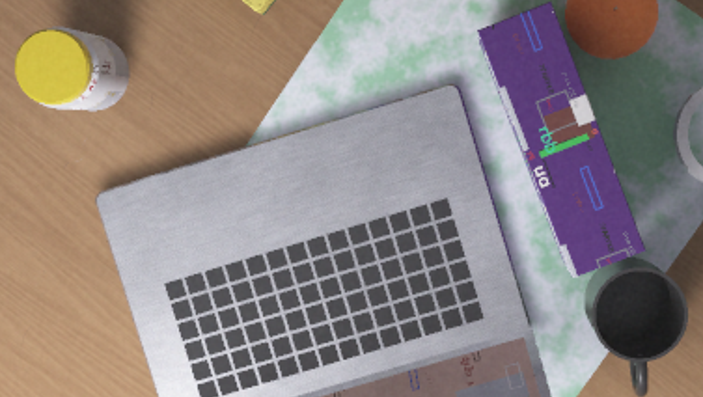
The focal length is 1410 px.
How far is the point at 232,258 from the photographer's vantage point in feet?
4.099

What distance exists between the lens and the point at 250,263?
4.091ft

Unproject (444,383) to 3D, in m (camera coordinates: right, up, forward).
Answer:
(0.080, -0.159, 1.204)

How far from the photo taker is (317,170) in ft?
4.063

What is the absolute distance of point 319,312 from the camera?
4.078 ft

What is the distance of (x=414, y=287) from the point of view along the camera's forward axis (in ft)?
4.047

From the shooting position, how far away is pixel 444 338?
123.4 cm

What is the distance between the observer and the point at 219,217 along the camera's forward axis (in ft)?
4.097

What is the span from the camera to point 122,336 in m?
1.278

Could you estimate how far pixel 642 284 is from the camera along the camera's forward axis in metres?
1.223
